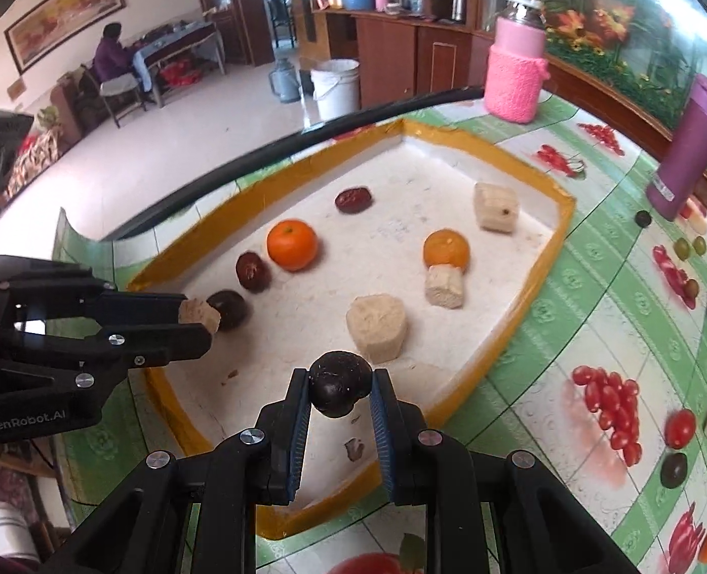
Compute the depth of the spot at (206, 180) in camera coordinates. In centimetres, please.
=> About 27.8 centimetres
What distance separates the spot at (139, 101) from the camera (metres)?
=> About 2.434 metres
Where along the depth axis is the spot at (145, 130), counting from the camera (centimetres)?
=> About 214.2 centimetres
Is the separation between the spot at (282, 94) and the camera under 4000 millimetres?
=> Yes
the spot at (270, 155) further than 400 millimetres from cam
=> No
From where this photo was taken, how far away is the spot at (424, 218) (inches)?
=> About 9.4 inches
